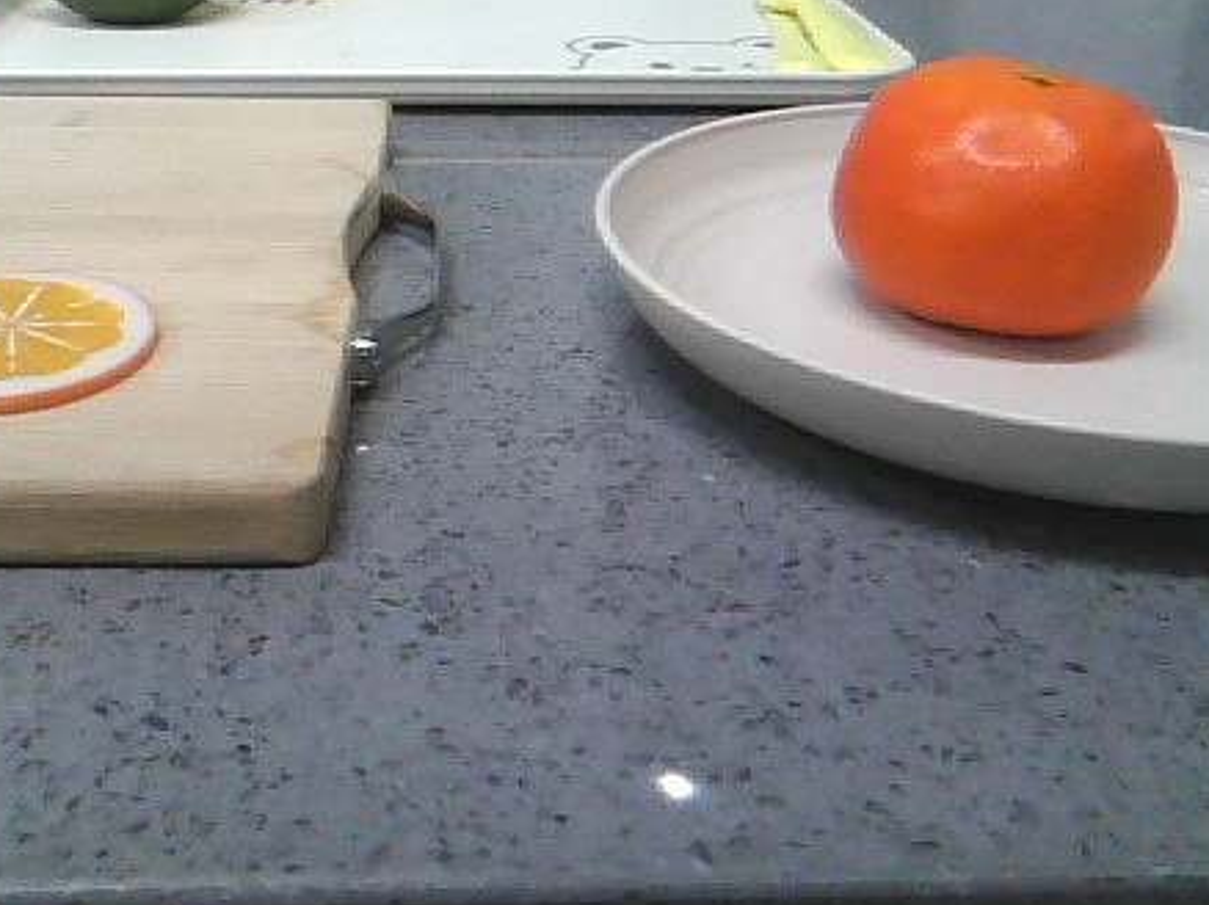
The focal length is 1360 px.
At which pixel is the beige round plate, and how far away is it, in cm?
(724, 235), 36.3 cm
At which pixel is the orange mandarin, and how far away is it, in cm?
(981, 191), 28.0 cm
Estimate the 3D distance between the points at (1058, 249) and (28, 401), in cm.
20.6
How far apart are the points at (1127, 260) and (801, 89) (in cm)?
20.8
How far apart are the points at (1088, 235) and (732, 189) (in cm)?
11.3
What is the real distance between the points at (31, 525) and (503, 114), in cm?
29.6
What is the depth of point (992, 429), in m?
0.226
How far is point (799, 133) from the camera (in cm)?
38.7
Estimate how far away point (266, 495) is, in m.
0.228
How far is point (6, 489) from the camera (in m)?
0.228
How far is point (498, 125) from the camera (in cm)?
48.9
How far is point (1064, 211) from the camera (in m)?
0.276
